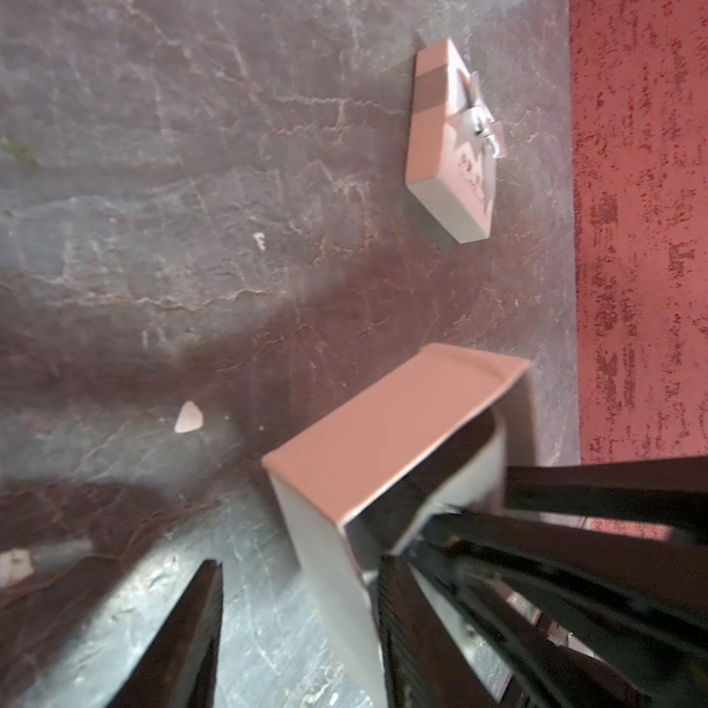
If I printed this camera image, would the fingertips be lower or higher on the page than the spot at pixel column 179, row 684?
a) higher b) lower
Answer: a
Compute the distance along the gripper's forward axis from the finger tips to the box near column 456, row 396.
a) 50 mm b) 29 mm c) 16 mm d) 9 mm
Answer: b
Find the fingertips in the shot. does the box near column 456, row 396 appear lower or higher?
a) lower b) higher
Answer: b
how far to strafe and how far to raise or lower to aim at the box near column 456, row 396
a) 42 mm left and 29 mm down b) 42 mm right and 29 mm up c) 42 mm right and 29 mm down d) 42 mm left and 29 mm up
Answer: b
